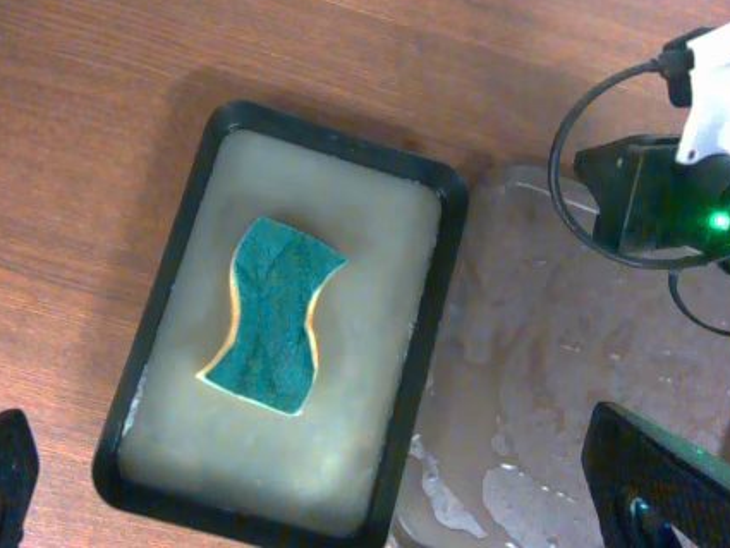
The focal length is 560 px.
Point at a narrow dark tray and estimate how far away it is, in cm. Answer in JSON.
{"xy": [138, 499], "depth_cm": 35.1}
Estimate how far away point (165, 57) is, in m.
0.422
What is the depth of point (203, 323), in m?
0.385
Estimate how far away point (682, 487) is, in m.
0.071
